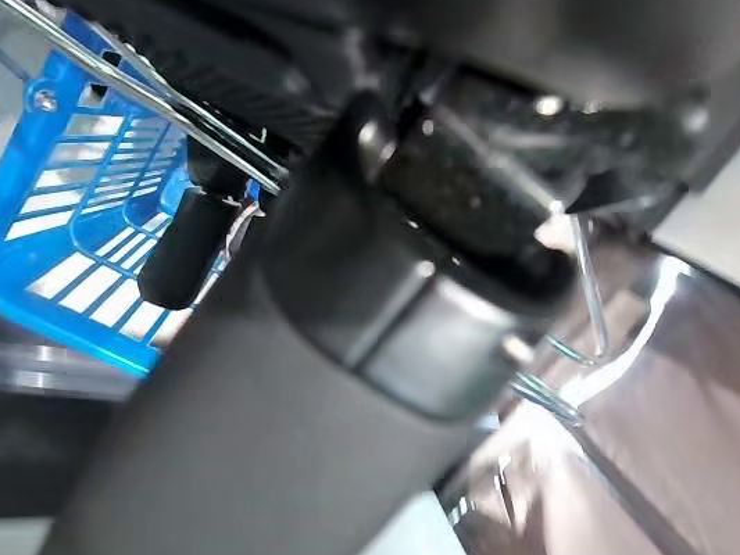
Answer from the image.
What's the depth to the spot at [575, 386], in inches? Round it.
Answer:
41 in.
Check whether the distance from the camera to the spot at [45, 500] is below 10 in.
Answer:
No.
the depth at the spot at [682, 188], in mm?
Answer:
764 mm.
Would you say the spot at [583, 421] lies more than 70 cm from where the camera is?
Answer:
Yes.
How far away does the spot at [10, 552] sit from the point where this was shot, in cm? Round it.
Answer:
57 cm.
